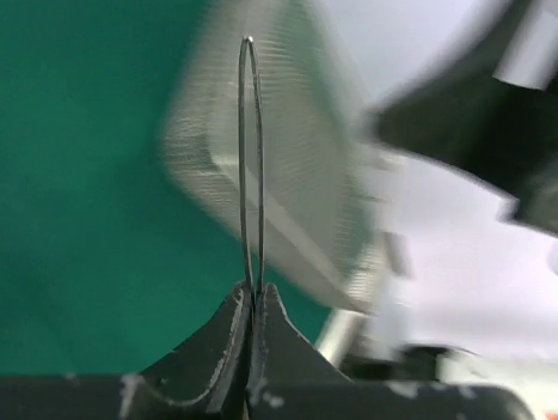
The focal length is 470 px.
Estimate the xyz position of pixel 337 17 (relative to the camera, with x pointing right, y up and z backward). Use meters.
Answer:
(0.088, 0.286, -0.717)

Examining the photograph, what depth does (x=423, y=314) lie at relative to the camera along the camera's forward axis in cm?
93.2

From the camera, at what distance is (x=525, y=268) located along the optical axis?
0.80 meters

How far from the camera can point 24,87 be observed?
0.29 m

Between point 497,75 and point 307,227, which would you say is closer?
point 497,75

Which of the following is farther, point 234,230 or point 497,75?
point 234,230

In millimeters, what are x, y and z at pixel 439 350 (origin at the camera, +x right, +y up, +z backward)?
(200, -175, -578)

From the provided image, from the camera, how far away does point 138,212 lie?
35.3 centimetres

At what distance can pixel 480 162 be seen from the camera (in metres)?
0.23

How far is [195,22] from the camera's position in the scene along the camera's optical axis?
434 millimetres

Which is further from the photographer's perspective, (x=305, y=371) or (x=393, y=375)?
(x=393, y=375)

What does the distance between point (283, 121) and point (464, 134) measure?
1.133 feet

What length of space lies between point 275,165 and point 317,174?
0.11 metres

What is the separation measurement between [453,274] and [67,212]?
28.89 inches

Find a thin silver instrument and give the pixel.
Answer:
(251, 160)

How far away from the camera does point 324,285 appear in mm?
534

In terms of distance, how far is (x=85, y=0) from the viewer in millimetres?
333

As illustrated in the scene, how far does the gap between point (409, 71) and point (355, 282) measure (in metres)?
0.33
